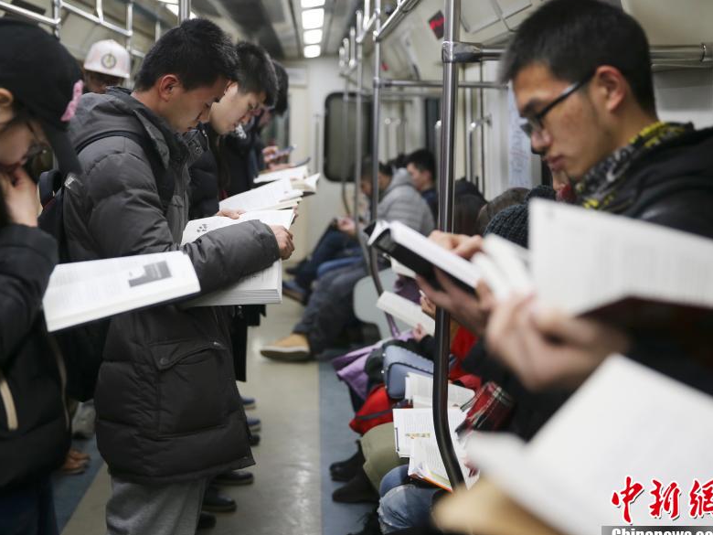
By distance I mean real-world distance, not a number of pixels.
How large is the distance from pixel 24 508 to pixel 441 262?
975mm

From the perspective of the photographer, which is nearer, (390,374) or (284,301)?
(390,374)

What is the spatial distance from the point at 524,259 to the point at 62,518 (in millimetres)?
2780

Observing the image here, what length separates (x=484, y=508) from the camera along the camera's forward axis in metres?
0.81

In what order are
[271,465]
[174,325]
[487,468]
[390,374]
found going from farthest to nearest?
[271,465] > [390,374] > [174,325] > [487,468]

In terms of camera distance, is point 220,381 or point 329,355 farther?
point 329,355

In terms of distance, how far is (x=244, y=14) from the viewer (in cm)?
709

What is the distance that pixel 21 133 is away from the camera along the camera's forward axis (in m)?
1.48

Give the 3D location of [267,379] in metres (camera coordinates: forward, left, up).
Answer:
(5.68, 0.67, -0.83)

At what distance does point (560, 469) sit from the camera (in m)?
0.80

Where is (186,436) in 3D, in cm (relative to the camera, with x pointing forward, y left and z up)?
(208, 47, -46)

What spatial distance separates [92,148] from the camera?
6.59 ft

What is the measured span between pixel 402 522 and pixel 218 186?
1782mm

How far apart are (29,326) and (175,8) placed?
2.54 m

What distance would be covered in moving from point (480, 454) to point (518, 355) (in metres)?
0.19

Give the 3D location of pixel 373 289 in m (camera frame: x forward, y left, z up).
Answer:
(5.12, -0.11, -0.15)

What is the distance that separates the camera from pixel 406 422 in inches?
107

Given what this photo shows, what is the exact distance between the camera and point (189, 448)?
6.83 feet

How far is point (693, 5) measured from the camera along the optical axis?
239 centimetres

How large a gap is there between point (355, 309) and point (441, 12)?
2.19 metres

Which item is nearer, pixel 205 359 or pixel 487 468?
pixel 487 468

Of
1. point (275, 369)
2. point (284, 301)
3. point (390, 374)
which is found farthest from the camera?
point (284, 301)

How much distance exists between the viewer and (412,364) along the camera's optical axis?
3287 millimetres
